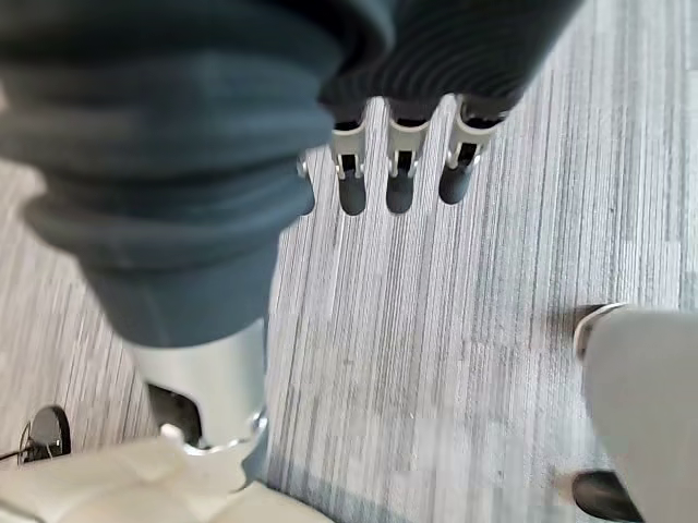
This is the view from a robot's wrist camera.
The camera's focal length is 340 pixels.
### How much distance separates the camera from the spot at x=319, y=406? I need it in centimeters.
Around 72.1 centimeters

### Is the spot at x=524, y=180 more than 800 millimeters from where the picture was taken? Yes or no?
No

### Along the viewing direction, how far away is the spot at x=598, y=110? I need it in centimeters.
Around 56.3 centimeters

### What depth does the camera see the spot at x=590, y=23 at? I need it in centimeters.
Around 58.5 centimeters

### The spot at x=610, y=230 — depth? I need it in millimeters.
Around 534 millimeters

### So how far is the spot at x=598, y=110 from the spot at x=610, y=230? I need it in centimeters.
Around 20.2 centimeters

